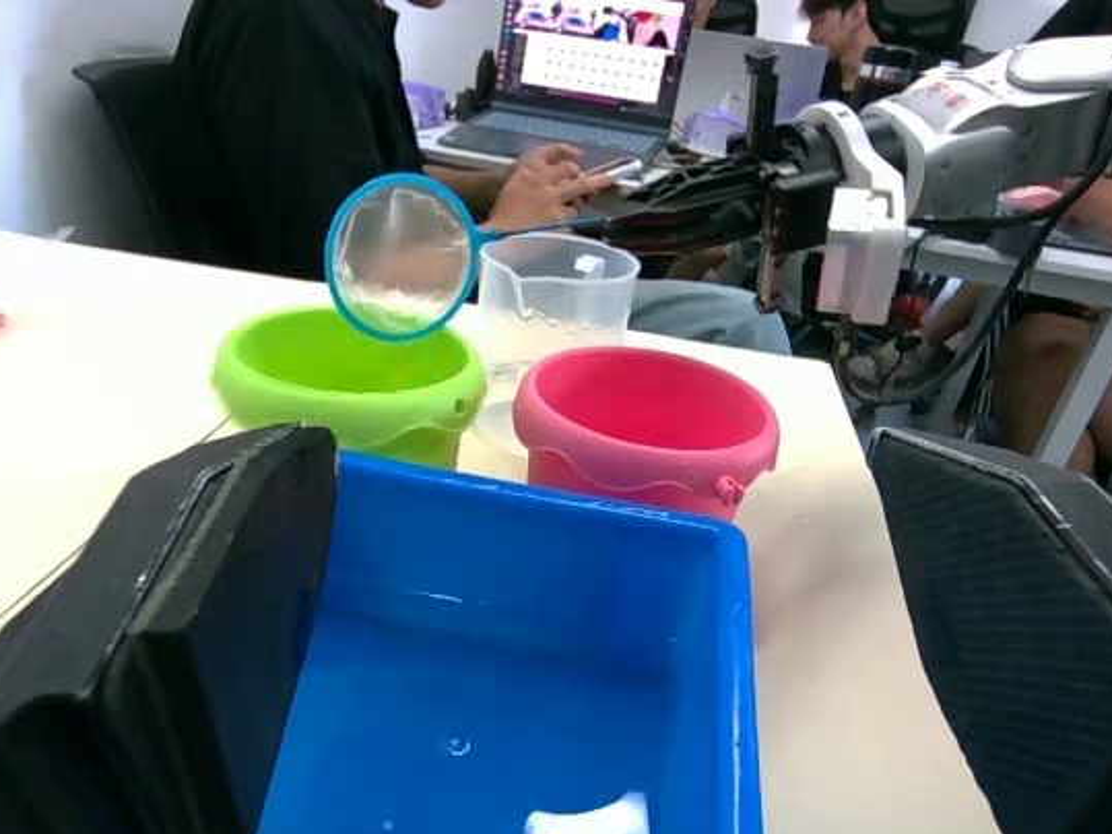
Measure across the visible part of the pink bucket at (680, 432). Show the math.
Real span ≈ 10.6 cm
Edge pixels: (514, 402), (776, 450)
Apparent span = √((776 - 514)² + (450 - 402)²) = 266 px
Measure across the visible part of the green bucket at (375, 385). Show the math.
Real span ≈ 10.3 cm
Edge pixels: (218, 355), (479, 406)
Apparent span = √((479 - 218)² + (406 - 355)²) = 266 px
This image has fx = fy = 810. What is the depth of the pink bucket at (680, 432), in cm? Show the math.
Distance from the camera = focal length · real span / apparent span = 810 · 10.6 / 266 = 32.3 cm
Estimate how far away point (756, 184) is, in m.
0.340
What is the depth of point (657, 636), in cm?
29.7
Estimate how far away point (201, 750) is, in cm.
6.3
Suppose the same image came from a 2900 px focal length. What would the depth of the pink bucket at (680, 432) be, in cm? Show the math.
Distance from the camera = focal length · real span / apparent span = 2900 · 10.6 / 266 = 115.6 cm
